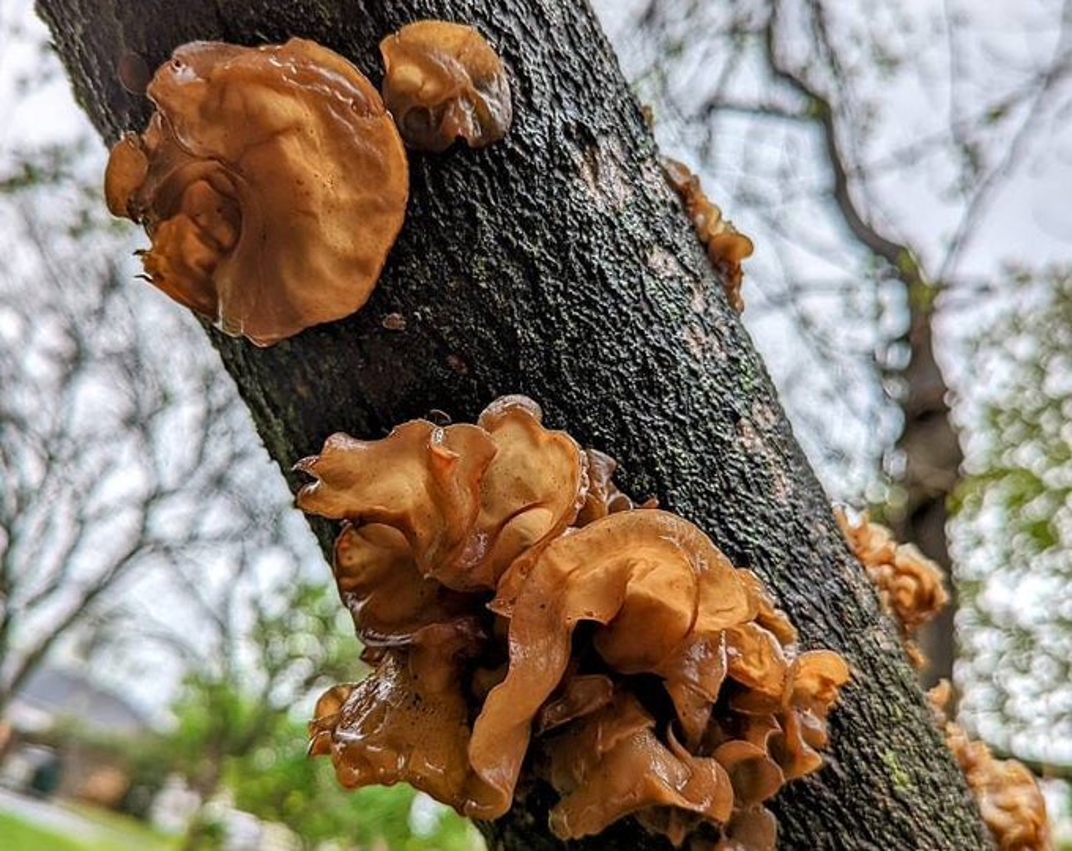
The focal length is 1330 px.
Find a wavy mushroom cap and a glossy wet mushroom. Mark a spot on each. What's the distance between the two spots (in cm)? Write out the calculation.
Wavy mushroom cap: pixel (262, 186), depth ~ 27.7 cm
Glossy wet mushroom: pixel (557, 637), depth ~ 27.6 cm
Gap in the image plane ~ 11.2 cm
Depth gap = 27.7 - 27.6 = 0.1 cm
Distance = sqrt(gap in the image plane**2 + depth gap**2) = sqrt(11.2**2 + 0.1**2) = 11.2 cm
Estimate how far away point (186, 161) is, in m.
0.276
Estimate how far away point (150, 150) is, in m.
0.276
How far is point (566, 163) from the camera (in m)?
0.282
